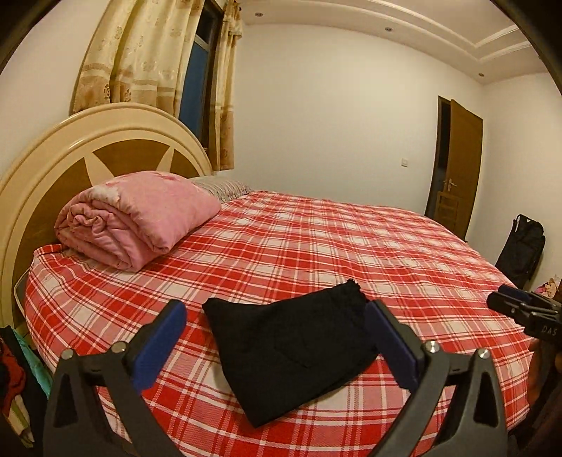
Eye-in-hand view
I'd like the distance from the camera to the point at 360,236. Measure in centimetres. Somewhere near 86.5 centimetres.
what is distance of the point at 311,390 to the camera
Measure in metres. Close to 0.238 metres.
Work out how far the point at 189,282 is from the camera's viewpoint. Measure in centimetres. About 46.1 centimetres from the camera.
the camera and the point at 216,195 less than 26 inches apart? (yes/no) no
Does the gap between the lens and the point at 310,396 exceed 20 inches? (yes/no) no
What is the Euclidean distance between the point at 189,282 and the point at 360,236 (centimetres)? roughly 70.2 centimetres
